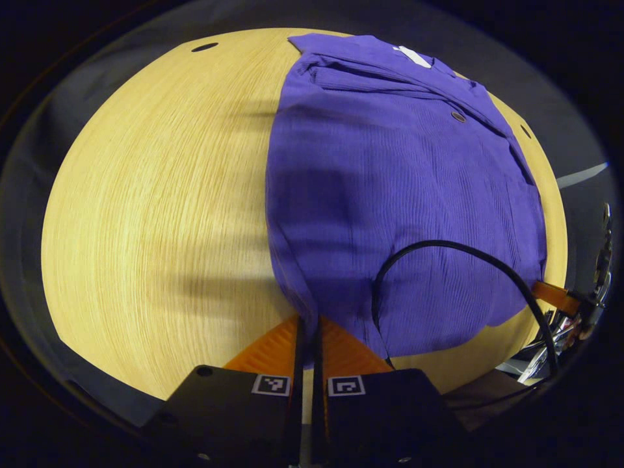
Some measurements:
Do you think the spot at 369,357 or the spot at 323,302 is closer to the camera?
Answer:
The spot at 369,357
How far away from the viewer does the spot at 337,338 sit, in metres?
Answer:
Approximately 0.108 m
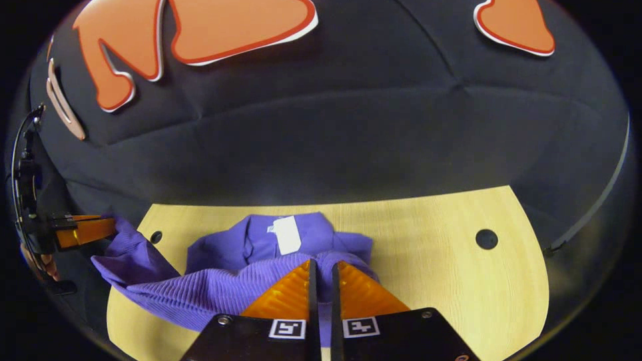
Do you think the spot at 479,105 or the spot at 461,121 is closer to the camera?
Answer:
The spot at 479,105
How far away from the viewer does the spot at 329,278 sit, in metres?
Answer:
Approximately 0.127 m
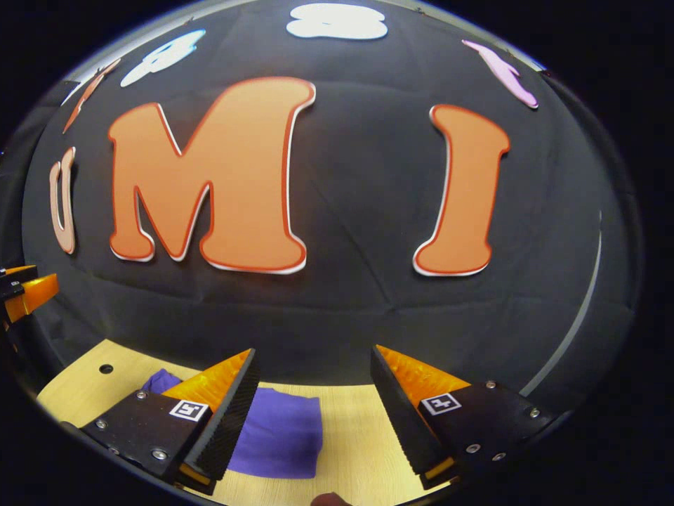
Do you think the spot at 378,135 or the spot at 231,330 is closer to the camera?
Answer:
The spot at 378,135
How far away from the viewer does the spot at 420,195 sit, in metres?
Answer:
Approximately 0.275 m
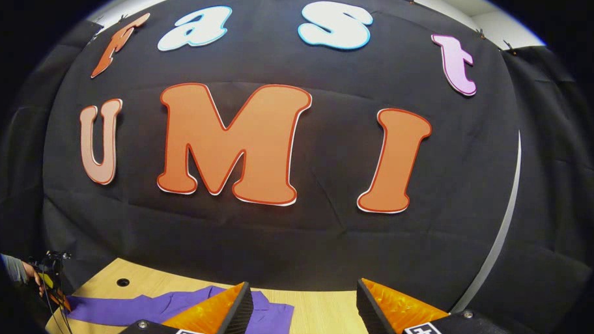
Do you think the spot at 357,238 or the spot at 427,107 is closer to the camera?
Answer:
The spot at 427,107
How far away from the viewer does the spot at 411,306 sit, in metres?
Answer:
Approximately 0.078 m
